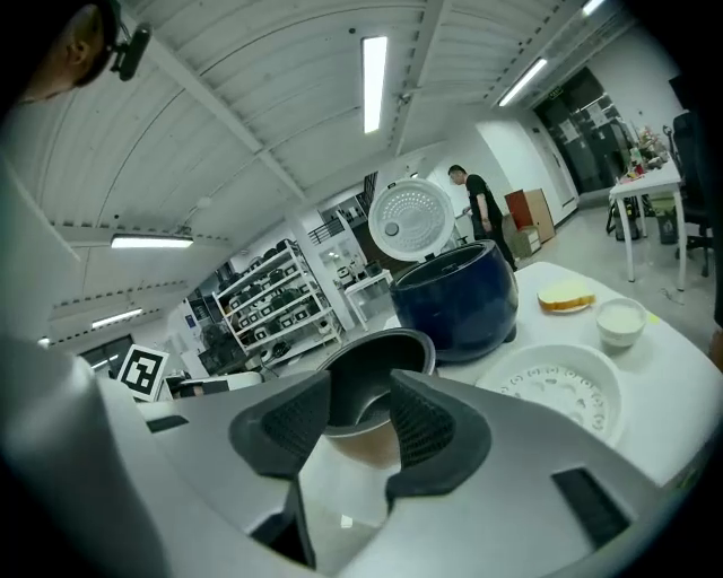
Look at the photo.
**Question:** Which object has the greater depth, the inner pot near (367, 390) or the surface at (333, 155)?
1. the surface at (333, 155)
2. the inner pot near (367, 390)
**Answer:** 1. the surface at (333, 155)

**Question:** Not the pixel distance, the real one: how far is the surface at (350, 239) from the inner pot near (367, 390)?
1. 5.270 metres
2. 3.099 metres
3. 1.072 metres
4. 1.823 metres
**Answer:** 1. 5.270 metres

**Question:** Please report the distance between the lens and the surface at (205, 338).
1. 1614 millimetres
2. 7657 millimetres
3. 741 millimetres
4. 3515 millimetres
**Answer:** 4. 3515 millimetres

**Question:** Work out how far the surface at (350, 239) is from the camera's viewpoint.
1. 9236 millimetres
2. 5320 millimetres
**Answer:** 2. 5320 millimetres

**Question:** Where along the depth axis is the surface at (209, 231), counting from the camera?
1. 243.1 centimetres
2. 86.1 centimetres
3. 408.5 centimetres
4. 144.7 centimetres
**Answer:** 1. 243.1 centimetres

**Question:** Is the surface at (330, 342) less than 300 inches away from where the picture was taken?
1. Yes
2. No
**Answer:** 1. Yes

